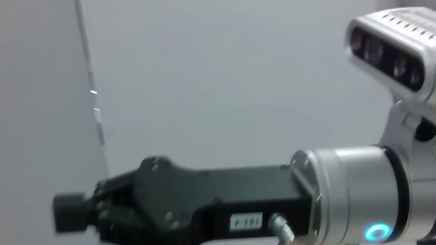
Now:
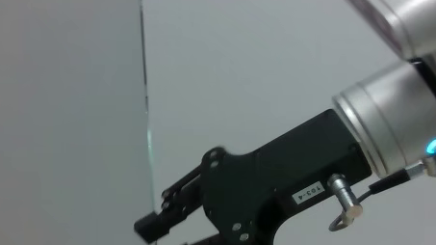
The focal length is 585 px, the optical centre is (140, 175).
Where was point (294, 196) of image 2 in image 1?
[232, 217]
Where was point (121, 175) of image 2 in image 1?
[77, 178]
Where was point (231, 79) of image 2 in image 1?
[181, 69]
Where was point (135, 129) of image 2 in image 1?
[87, 129]
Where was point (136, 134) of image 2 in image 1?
[89, 133]
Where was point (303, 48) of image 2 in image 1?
[251, 32]
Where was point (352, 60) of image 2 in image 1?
[301, 40]
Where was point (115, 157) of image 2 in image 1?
[68, 161]
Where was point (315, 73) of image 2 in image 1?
[264, 57]
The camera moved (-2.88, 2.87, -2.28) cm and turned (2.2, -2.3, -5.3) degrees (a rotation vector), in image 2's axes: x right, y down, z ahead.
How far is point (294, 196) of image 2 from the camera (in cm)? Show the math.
Same point in image 1: (232, 217)
Lens distortion: small
Corrected for the turn = (232, 217) rotated by (-2.2, 2.3, 5.3) degrees = (251, 250)
Disparity in y = 250 - 196 = 54 px
Pixels from centre = 250 - 175 = 75 px
Depth = (focal length · move down - pixels from centre · move ahead) / disparity = (585 · 2.87 - 75 · (-2.28)) / 54 = (1678.95 - (-171)) / 54 = 1849.95 / 54 = 34.3 cm
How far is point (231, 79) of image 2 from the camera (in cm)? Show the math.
Same point in image 1: (181, 69)
Lens distortion: small
Corrected for the turn = (181, 69) rotated by (-2.2, 2.3, 5.3) degrees = (213, 97)
Disparity in x = 213 - 231 = -18 px
Pixels from centre = 213 - 140 = 73 px
Depth = (focal length · move right - pixels from centre · move ahead) / disparity = (585 · (-2.88) - 73 · (-2.28)) / (-18) = (-1684.8 - (-166.44)) / (-18) = -1518.36 / (-18) = 84.4 cm
